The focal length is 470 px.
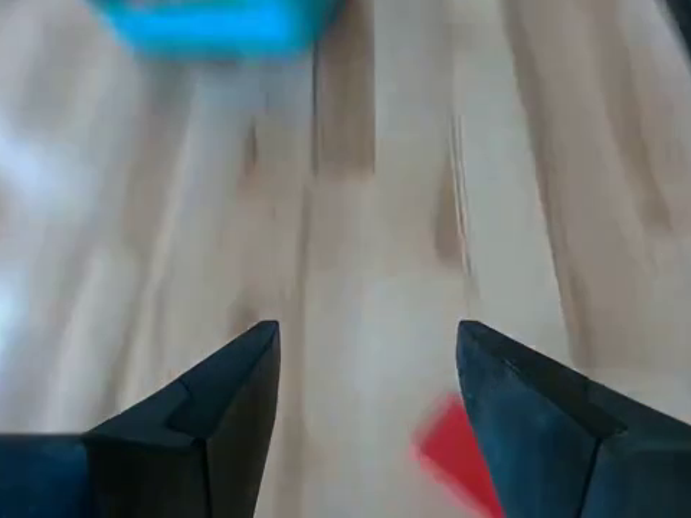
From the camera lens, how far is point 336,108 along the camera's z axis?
30.8cm

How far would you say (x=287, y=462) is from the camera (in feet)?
0.688

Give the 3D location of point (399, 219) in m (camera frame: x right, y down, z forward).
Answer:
(0.030, -0.022, 0.260)

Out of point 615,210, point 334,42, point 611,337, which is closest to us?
point 611,337

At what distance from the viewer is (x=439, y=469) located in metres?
0.185

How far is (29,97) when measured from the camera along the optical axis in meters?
0.375

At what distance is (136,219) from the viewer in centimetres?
29.3

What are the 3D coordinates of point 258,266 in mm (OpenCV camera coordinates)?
(-49, 4, 261)

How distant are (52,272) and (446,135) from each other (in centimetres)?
25.7

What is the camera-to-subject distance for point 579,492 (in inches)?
2.55

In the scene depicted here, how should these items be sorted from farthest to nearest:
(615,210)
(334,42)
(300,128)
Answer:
(334,42) → (300,128) → (615,210)

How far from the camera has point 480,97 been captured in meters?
0.292

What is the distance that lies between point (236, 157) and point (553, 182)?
0.191 meters

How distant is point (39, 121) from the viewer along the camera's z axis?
357 millimetres

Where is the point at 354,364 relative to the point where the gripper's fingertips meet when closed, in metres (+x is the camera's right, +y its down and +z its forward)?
(-0.002, 0.031, 0.116)

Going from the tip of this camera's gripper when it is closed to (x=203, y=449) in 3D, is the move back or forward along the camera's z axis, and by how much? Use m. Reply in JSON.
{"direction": "back", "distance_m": 0.054}

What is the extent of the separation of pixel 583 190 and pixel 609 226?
24 mm

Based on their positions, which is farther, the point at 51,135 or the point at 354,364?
the point at 51,135

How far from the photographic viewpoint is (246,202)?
284 millimetres

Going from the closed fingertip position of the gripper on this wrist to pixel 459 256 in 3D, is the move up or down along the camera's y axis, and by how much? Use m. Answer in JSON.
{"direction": "up", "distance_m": 0.021}

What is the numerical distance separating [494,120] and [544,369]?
231 millimetres

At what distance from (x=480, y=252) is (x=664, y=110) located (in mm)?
137

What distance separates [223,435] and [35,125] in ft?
1.284

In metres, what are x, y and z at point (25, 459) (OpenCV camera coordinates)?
(-0.024, 0.015, 0.034)

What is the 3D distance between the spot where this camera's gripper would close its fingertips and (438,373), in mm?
118

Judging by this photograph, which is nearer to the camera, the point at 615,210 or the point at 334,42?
the point at 615,210

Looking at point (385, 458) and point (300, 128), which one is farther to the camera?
point (300, 128)
